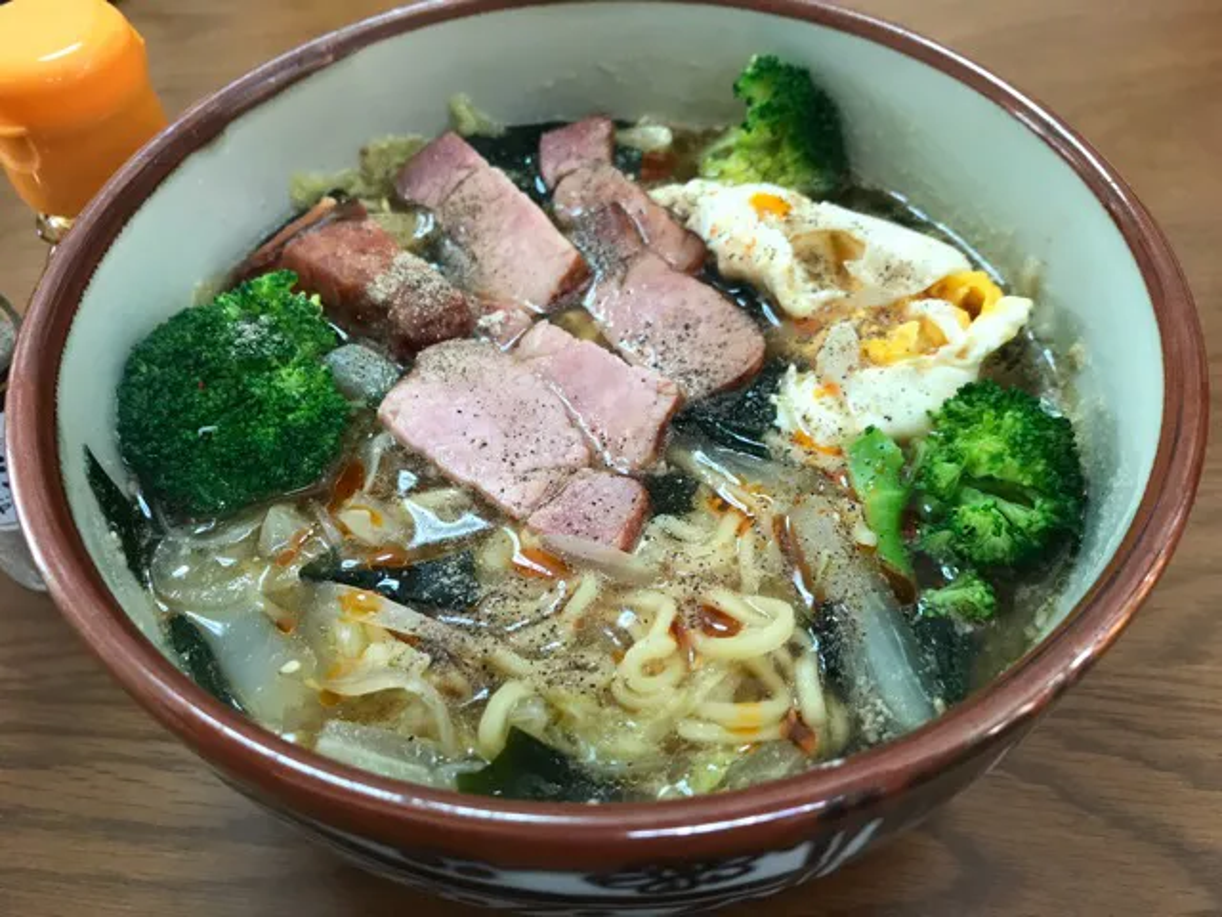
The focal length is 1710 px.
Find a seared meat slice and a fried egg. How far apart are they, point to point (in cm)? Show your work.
Seared meat slice: at (487, 425), depth ≈ 28.4 cm
Fried egg: at (856, 310), depth ≈ 29.7 cm
Offset in the image plane ≈ 6.6 cm
Depth offset = 29.7 - 28.4 = 1.3 cm
Straight-line distance = √(offset in the image plane² + depth offset²) = √(6.6² + 1.3²) = 6.7 cm
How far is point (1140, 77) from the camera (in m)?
0.38
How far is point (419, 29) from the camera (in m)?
0.32
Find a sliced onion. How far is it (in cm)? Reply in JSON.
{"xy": [869, 618], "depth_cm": 26.1}
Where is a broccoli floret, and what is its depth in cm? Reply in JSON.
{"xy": [231, 402], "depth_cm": 27.6}
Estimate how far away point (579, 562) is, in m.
0.27
